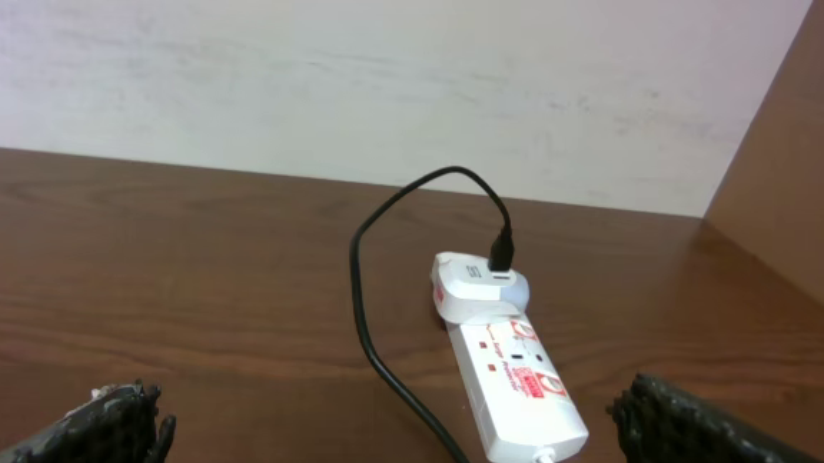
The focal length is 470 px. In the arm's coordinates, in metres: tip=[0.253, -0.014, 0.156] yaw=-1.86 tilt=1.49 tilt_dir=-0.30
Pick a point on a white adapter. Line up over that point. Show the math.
White adapter: at (531, 426)
Going straight down, the gripper lands: below the image
Offset right in the image ≈ 0.105 m
Offset up in the image ≈ 0.123 m
Image right, in the arm's axes = (cos(yaw), sin(yaw)) = (cos(-1.86), sin(-1.86)) = (-0.285, -0.958)
Image up, in the arm's axes = (-sin(yaw), cos(yaw)) = (0.958, -0.285)
Move = offset right × image right + offset up × image up = 0.105 × (-0.285, -0.958) + 0.123 × (0.958, -0.285) = (0.088, -0.136) m
Target = tip + move = (0.253, -0.014) + (0.088, -0.136) = (0.341, -0.150) m
Length of the move = √(0.088² + (-0.136)²) = 0.162 m
Lined up already (within 0.02 m)? 0.162 ≥ 0.02, so no
